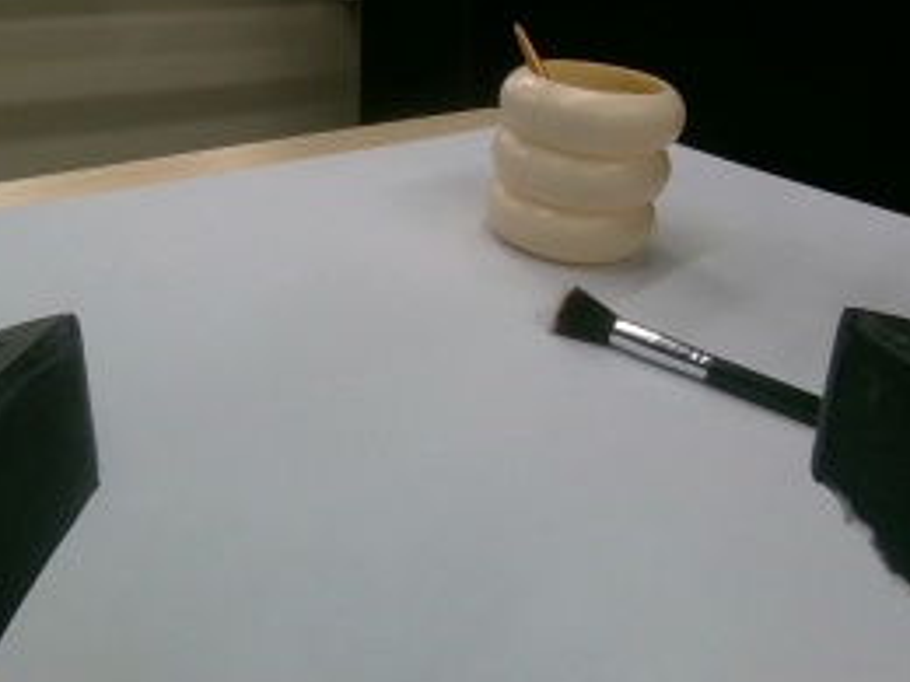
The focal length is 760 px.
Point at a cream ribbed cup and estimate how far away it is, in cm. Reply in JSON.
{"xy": [596, 117], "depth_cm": 39.0}
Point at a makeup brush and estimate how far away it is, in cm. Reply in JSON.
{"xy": [586, 320], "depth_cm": 35.9}
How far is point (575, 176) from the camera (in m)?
0.407
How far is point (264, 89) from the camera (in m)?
1.822
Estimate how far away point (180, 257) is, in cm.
40.6
